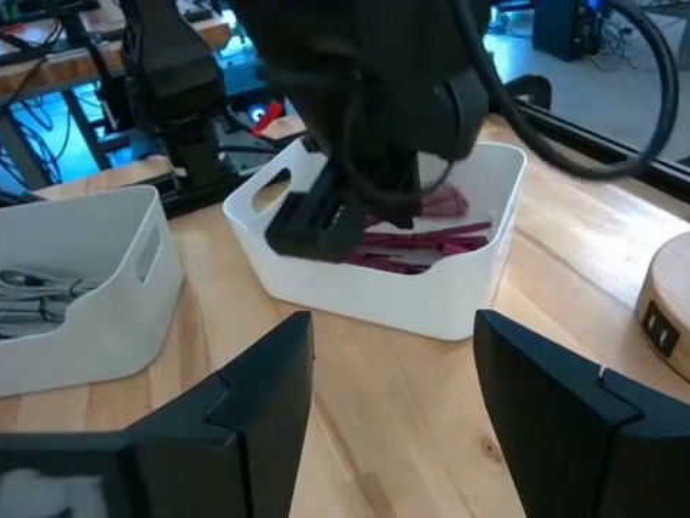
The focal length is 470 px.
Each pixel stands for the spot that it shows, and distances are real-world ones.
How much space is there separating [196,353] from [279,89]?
196mm

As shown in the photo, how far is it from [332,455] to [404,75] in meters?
0.201

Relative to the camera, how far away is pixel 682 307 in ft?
0.856

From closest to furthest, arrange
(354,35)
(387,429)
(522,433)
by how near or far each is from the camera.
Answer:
(522,433)
(354,35)
(387,429)

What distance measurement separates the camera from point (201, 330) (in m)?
0.357

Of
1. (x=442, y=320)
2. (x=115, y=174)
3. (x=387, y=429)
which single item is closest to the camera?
(x=387, y=429)

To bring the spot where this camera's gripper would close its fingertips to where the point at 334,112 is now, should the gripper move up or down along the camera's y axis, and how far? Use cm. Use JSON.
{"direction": "up", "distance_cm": 9.4}

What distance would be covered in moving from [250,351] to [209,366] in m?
0.261

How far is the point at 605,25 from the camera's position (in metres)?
3.002

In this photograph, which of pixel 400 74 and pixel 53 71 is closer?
pixel 400 74

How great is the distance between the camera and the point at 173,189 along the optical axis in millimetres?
523

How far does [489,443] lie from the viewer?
0.825 ft

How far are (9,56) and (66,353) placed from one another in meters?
1.344

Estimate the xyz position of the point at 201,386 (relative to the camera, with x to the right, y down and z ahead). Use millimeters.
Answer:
(-21, 19, 71)

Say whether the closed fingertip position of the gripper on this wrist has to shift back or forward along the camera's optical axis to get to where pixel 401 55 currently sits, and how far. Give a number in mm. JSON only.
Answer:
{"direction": "forward", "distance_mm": 57}

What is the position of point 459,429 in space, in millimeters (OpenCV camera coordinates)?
(64, 96, 261)

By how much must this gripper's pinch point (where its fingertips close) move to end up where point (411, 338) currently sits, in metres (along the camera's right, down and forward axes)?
(0.032, 0.036, 0.210)

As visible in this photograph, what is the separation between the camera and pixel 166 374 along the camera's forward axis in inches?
12.89

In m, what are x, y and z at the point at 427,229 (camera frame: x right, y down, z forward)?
(0.072, -0.026, 0.407)

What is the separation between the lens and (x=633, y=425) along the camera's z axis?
0.060m

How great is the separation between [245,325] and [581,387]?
0.306 m

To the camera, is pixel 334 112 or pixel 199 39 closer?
pixel 334 112

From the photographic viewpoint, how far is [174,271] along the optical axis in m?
0.386

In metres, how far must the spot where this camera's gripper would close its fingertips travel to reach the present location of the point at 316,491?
0.176

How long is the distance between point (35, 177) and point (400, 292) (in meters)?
1.408

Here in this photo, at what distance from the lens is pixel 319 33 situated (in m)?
0.180

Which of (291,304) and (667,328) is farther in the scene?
(291,304)
